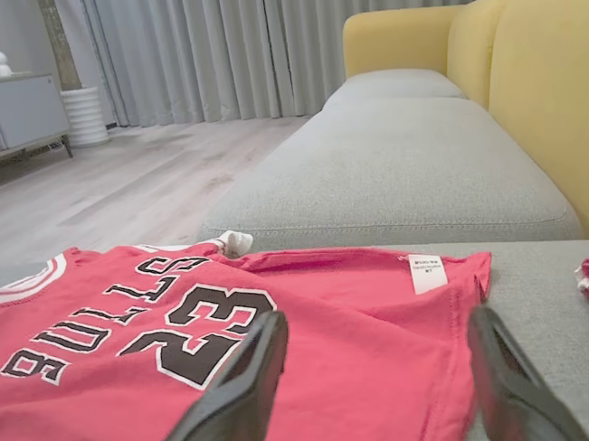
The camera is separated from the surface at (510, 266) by 34.6 centimetres.
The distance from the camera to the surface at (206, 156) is 267.0 centimetres.
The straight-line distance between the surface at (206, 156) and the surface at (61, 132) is 93.3 centimetres.
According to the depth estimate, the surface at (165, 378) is 25.2 centimetres from the camera.
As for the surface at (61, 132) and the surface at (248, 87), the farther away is the surface at (248, 87).
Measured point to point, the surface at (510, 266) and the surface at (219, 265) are 23.6 centimetres apart.
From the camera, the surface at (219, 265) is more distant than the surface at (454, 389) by 15.1 centimetres.
